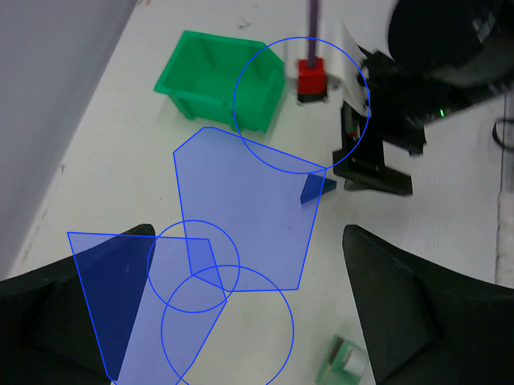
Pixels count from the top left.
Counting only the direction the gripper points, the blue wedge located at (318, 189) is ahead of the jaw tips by 21.5 centimetres.
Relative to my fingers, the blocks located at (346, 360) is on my right.
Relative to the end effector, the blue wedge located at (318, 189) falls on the right.
